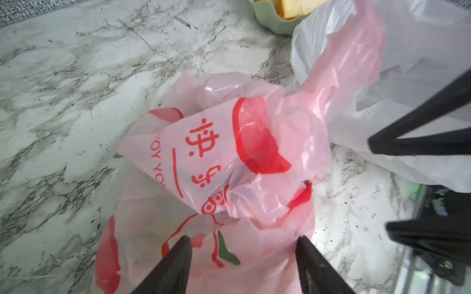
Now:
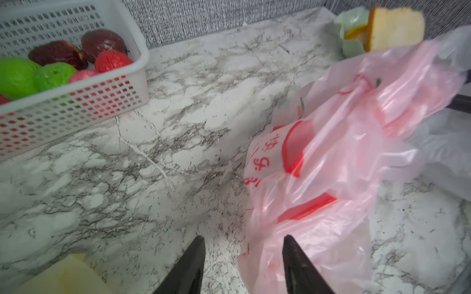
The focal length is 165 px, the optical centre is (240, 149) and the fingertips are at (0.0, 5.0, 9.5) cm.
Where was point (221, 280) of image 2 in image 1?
out of view
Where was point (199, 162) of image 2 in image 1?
[61, 245]
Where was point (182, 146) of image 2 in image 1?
[21, 229]
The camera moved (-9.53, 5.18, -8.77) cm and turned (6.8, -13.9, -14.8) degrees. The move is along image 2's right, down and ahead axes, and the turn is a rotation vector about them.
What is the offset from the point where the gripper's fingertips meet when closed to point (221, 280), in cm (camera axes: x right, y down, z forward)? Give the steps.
Match in image 1: out of view, so can't triangulate
Depth ≈ 22.5 cm
Right of the camera ≈ -2.7 cm
Down from the camera ≈ 16.7 cm
From the fingertips = (right, down, depth) - fingertips = (-2.7, 16.7, 22.5) - (0.0, 5.0, 9.5) = (-2.7, 11.7, 13.0) cm
Would the fingertips close on that exact spot? no
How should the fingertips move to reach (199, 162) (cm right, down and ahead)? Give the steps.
Match in image 1: (61, 245)
Lens distortion: small
Corrected for the turn = (61, 245) rotated by (-6.8, 13.9, 14.8) degrees = (108, 211)
Disparity in x = 108 - 199 = -91 px
Pixels from centre = 108 - 240 = -132 px
Depth = (focal length * move right - pixels from centre * move ahead) / disparity = (165 * (-9.53) - (-132) * (-8.77)) / (-91) = (-1572.45 - 1157.64) / (-91) = -2730.09 / (-91) = 30.0 cm
Right of the camera ≈ -7.4 cm
Down from the camera ≈ 2.2 cm
From the fingertips = (right, down, depth) - fingertips = (-7.4, 2.2, 30.0) - (0.0, 5.0, 9.5) = (-7.4, -2.8, 20.5) cm
Would the fingertips close on that exact spot? no
